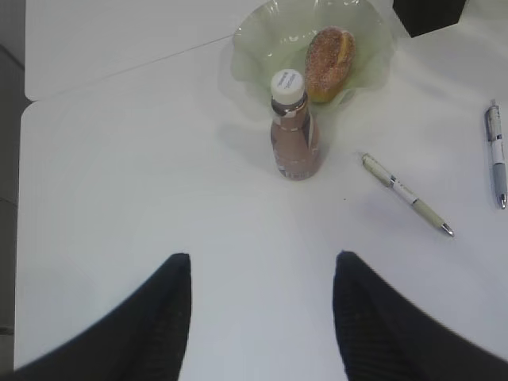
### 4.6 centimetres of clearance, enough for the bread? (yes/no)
no

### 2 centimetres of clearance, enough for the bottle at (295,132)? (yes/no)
no

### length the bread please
10.3 centimetres

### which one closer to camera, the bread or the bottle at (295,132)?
the bottle

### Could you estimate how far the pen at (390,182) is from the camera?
47.5 centimetres

